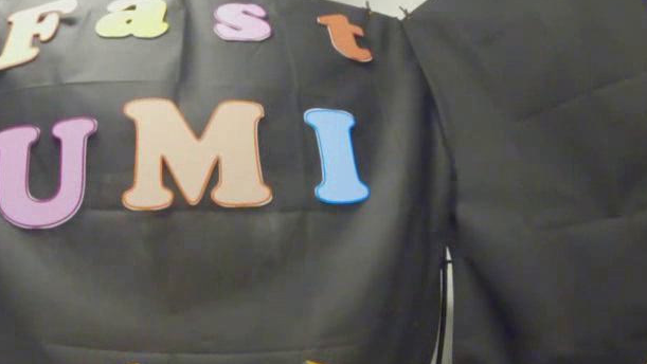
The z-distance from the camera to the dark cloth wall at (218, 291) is 25.1 inches.
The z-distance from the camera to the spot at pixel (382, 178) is 35.2 inches.
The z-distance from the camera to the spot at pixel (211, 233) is 26.6 inches.
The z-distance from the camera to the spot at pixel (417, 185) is 36.3 inches.
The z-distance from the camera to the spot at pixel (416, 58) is 48.4 inches.
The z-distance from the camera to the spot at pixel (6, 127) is 23.8 inches.
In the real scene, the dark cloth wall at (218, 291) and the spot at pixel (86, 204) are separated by 14.4 inches, point to point.
